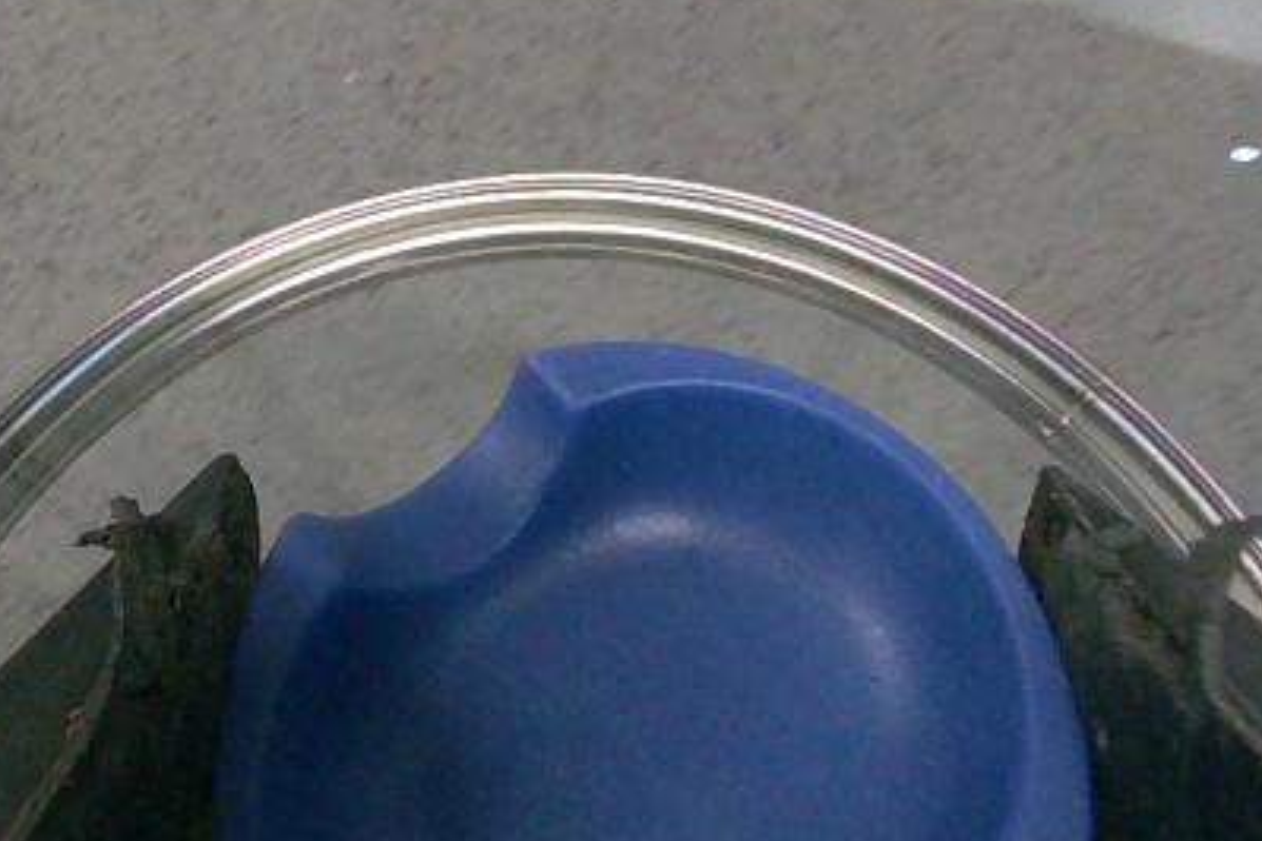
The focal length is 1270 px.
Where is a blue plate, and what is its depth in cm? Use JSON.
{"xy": [675, 716], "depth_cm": 9.2}
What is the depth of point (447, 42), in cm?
35.4
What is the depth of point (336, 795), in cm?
8.7
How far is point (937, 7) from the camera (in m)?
0.379
